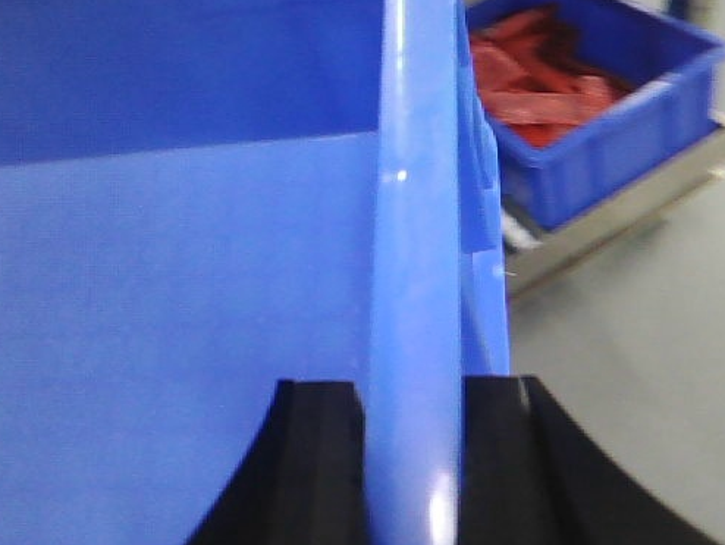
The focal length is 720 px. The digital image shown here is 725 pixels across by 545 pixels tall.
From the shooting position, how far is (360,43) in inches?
11.26

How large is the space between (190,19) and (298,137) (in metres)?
0.066

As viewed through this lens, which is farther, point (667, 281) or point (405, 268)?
point (667, 281)

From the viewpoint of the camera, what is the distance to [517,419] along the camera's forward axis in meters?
0.102

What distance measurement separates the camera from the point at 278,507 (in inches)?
3.34

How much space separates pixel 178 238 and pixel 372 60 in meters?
0.120

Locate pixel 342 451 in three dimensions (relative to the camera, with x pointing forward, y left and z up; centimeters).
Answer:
(9.7, 0.2, -2.3)

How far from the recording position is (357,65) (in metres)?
0.292

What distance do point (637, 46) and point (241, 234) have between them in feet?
3.199

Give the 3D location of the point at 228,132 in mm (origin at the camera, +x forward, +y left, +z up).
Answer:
(314, 58, 60)

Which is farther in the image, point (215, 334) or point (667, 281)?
point (667, 281)

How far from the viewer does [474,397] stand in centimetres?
10.8

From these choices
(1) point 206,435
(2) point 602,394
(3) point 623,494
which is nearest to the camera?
(3) point 623,494

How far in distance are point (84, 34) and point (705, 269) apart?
37.69 inches

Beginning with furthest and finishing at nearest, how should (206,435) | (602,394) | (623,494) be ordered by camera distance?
(602,394) > (206,435) > (623,494)

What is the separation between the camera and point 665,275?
1058 mm

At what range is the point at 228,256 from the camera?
1.076ft

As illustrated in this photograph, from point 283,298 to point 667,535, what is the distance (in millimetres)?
256

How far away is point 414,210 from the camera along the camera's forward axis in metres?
0.102

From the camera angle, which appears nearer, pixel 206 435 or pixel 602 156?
pixel 206 435

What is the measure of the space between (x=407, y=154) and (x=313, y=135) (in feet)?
0.730

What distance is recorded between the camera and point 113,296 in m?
0.330

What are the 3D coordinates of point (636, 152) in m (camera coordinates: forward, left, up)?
(1.091, -0.421, 0.185)
